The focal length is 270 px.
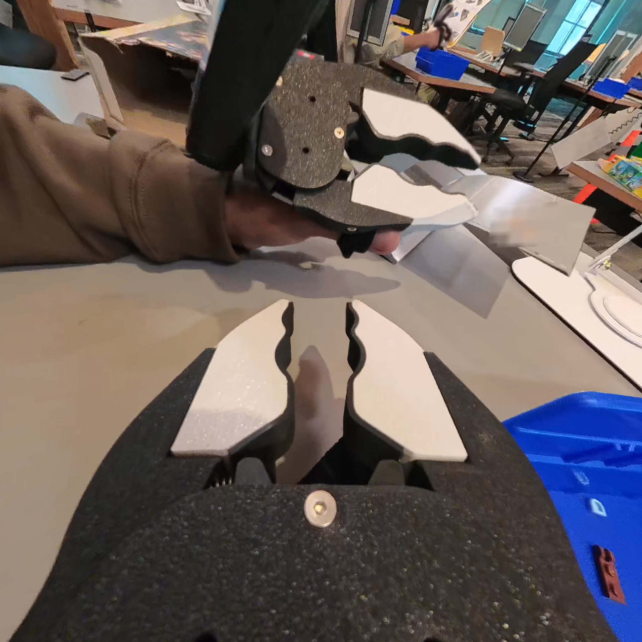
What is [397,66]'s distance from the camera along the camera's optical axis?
182.9 centimetres

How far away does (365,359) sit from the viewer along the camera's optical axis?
0.091 metres

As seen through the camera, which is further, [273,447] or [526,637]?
[273,447]

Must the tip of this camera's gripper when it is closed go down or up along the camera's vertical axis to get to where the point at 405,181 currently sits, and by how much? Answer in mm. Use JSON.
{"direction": "up", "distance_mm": 77}

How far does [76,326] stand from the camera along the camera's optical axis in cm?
17.9

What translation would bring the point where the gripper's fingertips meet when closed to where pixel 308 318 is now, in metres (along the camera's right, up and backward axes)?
(-0.010, -0.006, -0.077)

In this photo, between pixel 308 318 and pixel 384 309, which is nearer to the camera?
pixel 308 318

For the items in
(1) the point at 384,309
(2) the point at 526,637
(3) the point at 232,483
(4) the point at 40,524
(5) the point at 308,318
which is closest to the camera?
(2) the point at 526,637

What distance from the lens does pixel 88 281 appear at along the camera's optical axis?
0.664 feet

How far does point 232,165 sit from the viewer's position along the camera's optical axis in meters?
0.161

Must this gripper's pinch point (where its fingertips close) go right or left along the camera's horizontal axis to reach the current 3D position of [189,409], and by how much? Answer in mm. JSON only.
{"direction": "left", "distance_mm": 35}

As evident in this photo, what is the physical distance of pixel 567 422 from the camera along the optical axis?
0.102 meters

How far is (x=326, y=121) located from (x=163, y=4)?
2.163m

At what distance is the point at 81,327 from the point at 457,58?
2571mm

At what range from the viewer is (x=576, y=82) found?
281.8 cm

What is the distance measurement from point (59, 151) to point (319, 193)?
17.3 centimetres

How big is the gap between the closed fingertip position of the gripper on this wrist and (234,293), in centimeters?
10.6

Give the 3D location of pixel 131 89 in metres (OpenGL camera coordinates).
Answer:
(-0.259, 0.317, -0.369)

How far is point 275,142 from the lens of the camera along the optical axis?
5.67 inches

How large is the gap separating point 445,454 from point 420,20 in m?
4.679

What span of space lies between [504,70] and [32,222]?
495.2 centimetres

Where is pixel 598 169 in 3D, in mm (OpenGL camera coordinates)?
(1234, 675, -1199)

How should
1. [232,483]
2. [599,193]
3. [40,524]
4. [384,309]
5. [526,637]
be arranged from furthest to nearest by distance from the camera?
[599,193], [384,309], [40,524], [232,483], [526,637]

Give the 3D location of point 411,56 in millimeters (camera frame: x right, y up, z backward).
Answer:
(700, 2047, -2086)

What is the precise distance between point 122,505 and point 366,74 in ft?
0.732

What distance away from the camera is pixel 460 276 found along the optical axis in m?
0.294

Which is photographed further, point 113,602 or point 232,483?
point 232,483
